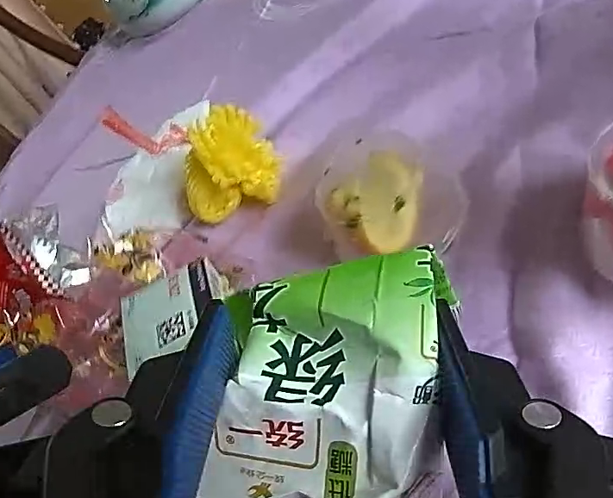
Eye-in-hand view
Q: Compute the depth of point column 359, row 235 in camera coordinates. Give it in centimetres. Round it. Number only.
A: 19
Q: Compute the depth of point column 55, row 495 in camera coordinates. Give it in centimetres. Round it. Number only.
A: 6
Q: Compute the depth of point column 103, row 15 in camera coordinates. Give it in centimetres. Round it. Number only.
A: 195
